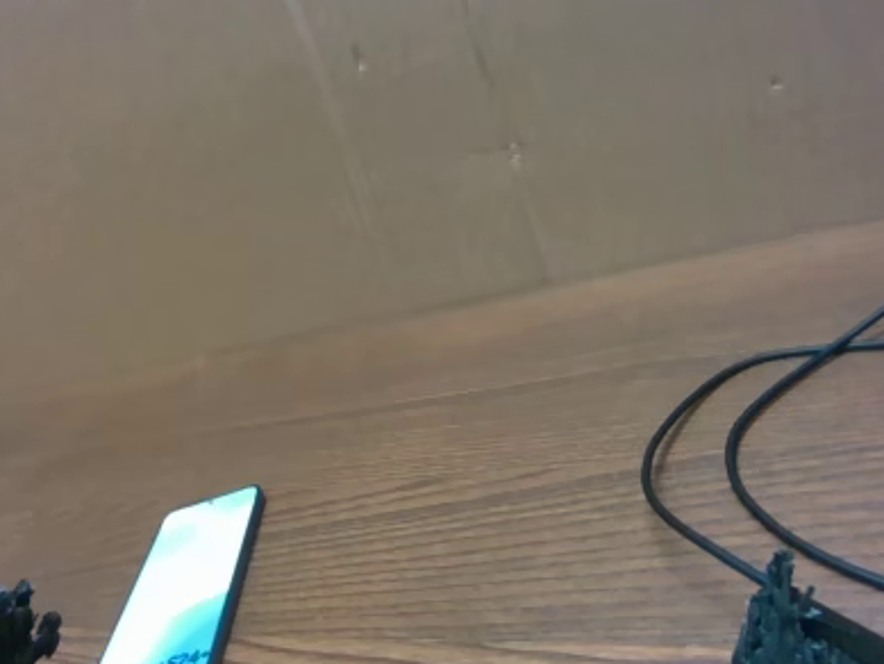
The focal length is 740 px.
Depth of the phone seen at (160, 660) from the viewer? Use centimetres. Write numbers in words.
Thirty-eight centimetres.

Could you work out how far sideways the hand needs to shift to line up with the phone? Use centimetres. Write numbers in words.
Left by twelve centimetres.

